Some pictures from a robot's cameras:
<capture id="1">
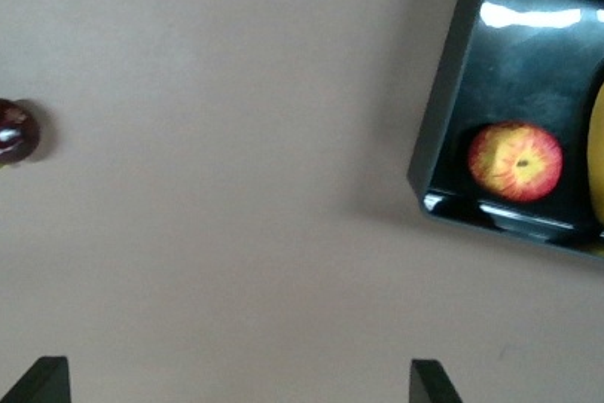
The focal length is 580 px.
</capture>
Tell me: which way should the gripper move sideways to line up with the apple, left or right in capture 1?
right
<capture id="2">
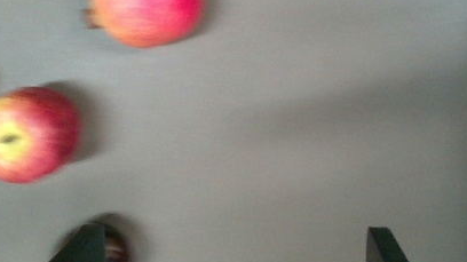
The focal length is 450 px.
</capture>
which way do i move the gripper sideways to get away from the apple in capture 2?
right
